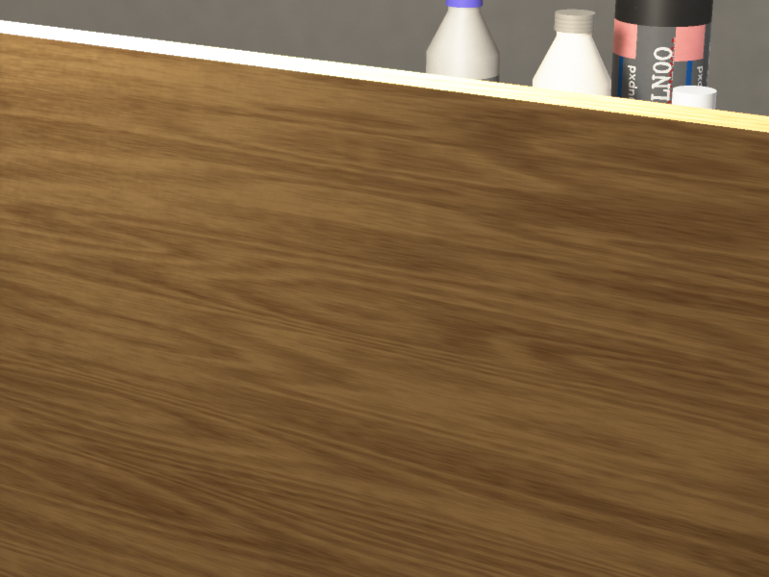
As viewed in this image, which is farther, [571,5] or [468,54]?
[571,5]

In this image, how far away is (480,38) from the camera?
4.247 feet

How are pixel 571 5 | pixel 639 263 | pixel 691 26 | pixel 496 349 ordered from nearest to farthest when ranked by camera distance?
1. pixel 639 263
2. pixel 496 349
3. pixel 691 26
4. pixel 571 5

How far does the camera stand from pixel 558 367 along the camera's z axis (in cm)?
52.1

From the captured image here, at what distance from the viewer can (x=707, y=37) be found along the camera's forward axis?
126.8 cm

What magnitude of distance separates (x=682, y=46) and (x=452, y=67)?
0.181 metres

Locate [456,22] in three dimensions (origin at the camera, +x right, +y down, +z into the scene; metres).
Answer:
(0.057, -0.212, 1.294)

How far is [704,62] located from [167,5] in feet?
10.992

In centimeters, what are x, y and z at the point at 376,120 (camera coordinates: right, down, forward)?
(-0.3, -5.5, 53.1)

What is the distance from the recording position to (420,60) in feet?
14.554

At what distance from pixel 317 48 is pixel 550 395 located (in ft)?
13.111

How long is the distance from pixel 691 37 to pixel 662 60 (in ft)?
0.091

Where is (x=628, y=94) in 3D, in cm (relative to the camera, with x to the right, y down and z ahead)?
(19.2, -15.3, 127.5)

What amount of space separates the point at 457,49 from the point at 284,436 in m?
0.749

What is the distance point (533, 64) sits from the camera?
4.410 meters

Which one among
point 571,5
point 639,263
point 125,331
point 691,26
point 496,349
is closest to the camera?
point 639,263

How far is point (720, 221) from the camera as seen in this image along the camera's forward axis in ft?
1.570

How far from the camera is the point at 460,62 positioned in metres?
1.290

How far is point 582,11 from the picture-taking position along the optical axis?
3.957 feet

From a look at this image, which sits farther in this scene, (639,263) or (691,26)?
(691,26)

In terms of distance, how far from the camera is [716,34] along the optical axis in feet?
14.226
